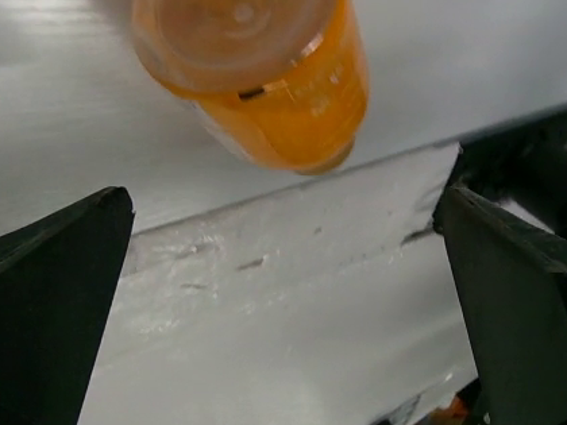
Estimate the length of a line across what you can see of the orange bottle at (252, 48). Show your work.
Physical size ≈ 6.0 cm
Endpoints: (149, 73), (356, 24)
Size in the image = sqrt((356 - 149)^2 + (73 - 24)^2) = 213 px
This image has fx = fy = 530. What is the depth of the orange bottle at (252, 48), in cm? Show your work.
Depth = focal length * physical size / size in the image = 530 * 6.0 / 213 = 14.9 cm
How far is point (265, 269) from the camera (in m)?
0.324
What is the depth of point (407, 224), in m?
0.411
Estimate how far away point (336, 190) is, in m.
0.321
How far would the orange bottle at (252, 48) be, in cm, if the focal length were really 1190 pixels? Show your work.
Depth = focal length * physical size / size in the image = 1190 * 6.0 / 213 = 33.5 cm
